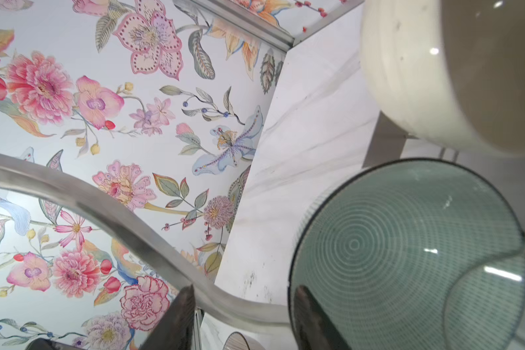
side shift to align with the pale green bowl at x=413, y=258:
right 10.0 cm
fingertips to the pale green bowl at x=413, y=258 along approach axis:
2.9 cm
